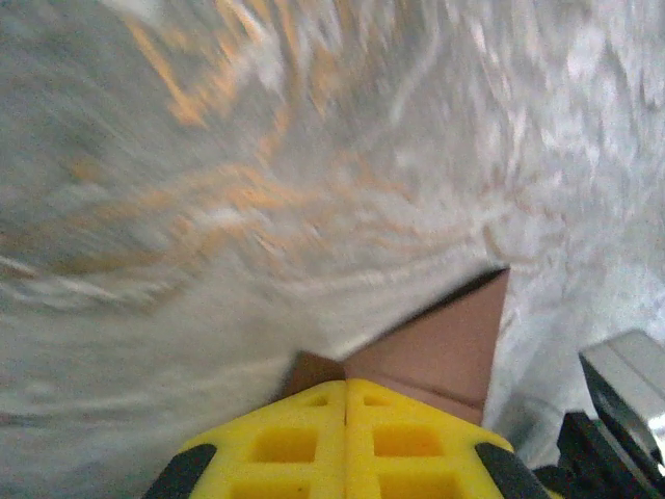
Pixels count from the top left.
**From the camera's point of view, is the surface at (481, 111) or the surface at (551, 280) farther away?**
the surface at (551, 280)

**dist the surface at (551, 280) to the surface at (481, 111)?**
9.4 cm

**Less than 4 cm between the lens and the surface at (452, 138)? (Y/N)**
N

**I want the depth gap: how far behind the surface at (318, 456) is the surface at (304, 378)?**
2.3 cm

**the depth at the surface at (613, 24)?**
12.5 cm

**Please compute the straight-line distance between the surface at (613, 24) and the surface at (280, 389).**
14.4 cm

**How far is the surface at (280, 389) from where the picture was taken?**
8.0 cm

